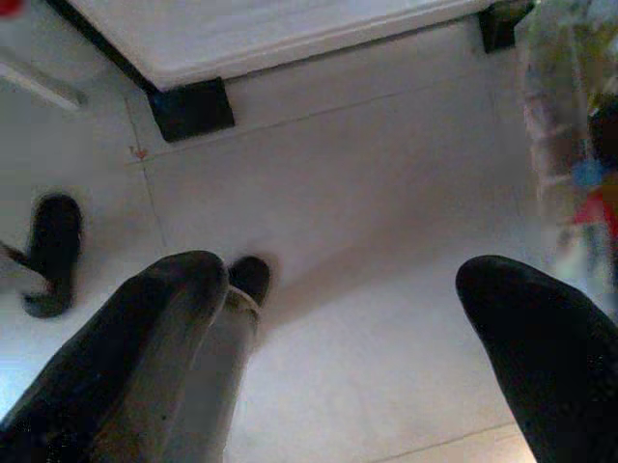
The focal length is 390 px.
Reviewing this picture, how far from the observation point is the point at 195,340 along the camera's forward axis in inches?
3.45

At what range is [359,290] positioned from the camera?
2.185ft

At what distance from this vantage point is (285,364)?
2.183 feet

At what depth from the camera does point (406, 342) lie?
0.681m

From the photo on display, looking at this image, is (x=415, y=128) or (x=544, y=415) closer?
(x=544, y=415)

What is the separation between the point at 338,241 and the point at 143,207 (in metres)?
0.327

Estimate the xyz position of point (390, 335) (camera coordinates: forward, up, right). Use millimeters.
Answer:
(677, -184, 148)

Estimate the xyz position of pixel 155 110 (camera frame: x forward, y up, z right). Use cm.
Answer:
(58.6, 18.0, -22.6)

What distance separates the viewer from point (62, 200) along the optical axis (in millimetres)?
617

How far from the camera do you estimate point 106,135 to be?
0.624 m

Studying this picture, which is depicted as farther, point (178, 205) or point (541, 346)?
point (178, 205)

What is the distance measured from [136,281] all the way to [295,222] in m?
0.578

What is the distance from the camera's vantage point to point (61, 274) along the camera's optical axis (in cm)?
60.4

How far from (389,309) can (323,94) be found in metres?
0.378

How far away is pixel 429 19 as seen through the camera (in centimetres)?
62.6

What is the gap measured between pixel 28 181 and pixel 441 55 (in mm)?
698

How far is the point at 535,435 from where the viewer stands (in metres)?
0.073

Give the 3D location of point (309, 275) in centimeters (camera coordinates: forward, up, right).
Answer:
(65.9, -7.7, 0.6)

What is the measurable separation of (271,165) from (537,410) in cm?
60.1

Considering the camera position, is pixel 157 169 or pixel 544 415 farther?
pixel 157 169

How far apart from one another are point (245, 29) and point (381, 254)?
406 millimetres
